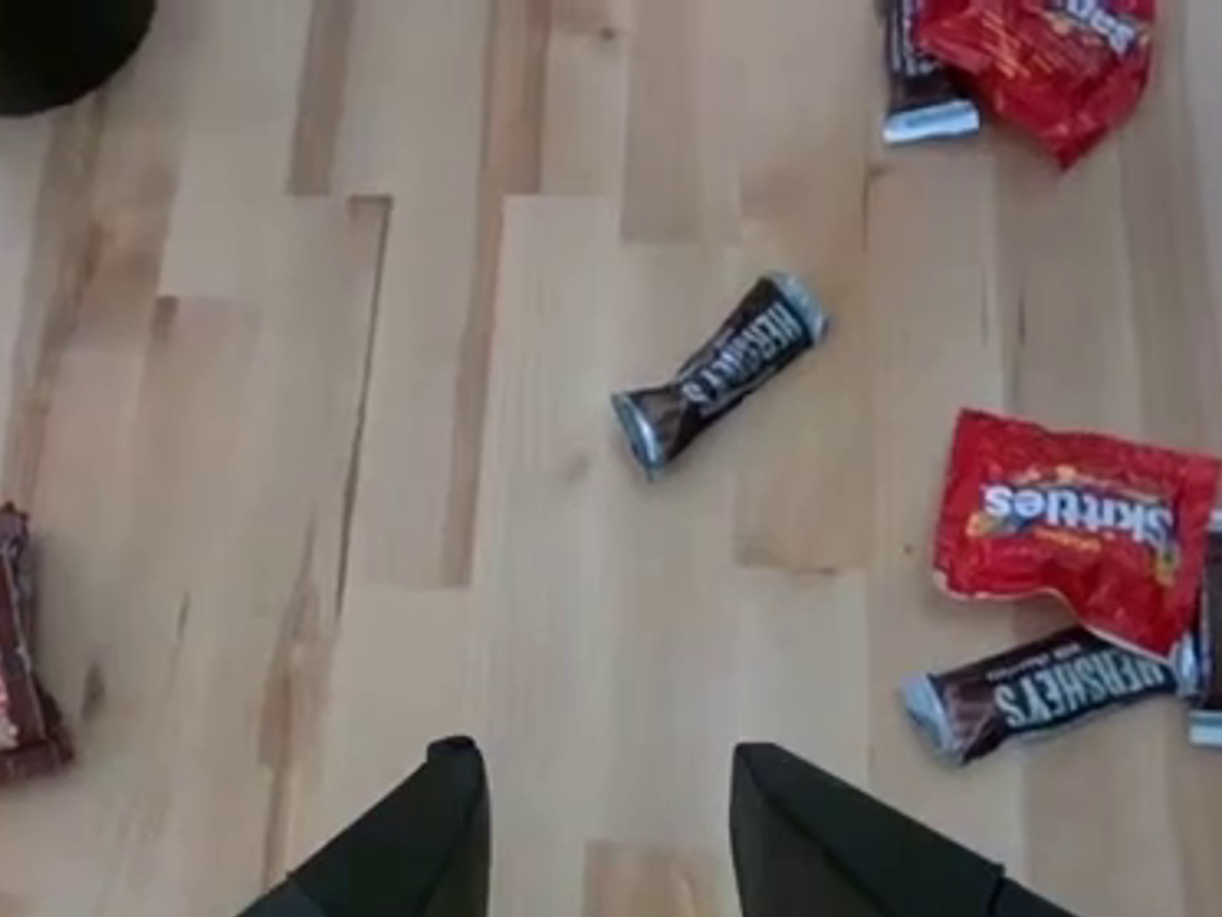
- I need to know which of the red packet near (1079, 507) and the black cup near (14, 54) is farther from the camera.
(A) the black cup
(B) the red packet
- (A)
